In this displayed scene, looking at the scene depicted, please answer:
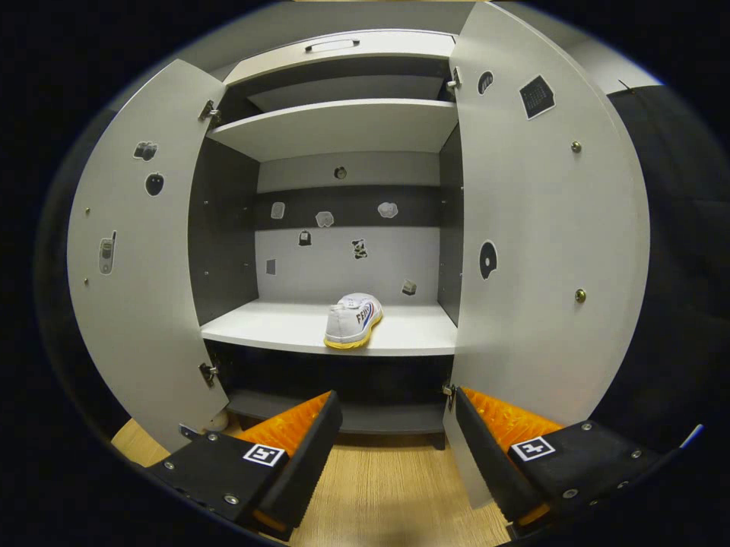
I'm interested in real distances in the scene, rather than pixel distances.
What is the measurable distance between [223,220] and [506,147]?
1.786 feet

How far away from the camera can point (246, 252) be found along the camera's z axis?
59.1 centimetres

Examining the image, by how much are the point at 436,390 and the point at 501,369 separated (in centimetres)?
36.8

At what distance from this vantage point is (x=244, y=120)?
0.332 m

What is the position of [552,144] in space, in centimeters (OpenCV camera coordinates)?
(11.9, -10.0, 10.2)

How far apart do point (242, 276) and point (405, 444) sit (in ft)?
2.059

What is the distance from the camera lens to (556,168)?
10.6cm

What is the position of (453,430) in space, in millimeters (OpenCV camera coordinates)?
(139, 300, 306)

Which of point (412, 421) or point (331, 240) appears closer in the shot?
point (412, 421)

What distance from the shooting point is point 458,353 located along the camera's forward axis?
32.0cm

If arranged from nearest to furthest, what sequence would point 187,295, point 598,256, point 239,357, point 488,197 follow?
point 598,256 → point 488,197 → point 187,295 → point 239,357

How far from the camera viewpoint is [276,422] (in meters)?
0.095

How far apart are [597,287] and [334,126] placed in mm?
508

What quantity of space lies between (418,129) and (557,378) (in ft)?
1.695

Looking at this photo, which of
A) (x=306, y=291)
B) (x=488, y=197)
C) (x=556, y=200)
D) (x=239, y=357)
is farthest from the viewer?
(x=306, y=291)

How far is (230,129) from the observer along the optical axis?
0.344m

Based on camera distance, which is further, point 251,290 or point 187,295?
point 251,290

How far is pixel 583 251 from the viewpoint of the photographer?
0.092 metres

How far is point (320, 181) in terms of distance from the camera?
591 millimetres

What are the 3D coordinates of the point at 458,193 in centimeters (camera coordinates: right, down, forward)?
(16.5, -16.7, 39.5)

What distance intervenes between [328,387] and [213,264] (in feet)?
1.341

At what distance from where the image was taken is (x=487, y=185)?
0.221 meters

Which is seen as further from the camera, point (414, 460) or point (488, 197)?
point (414, 460)
